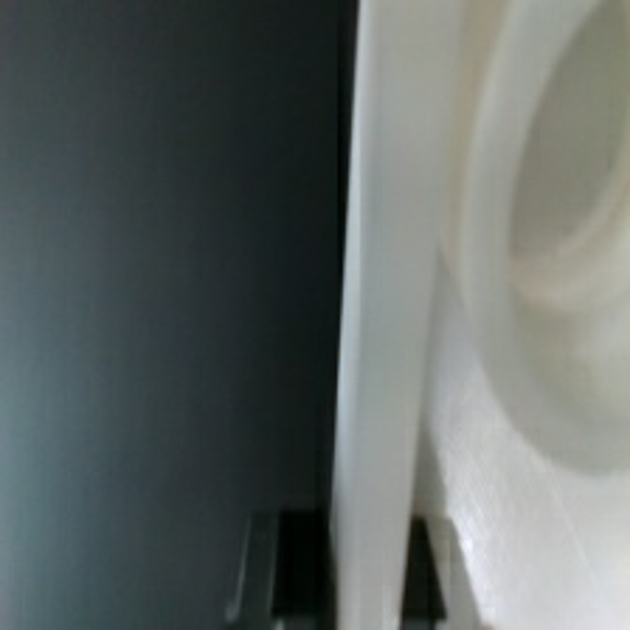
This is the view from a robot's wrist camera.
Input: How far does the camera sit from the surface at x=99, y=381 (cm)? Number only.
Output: 10.5
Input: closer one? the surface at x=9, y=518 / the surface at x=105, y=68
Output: surface at x=105, y=68
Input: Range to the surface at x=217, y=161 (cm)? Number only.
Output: 9.0
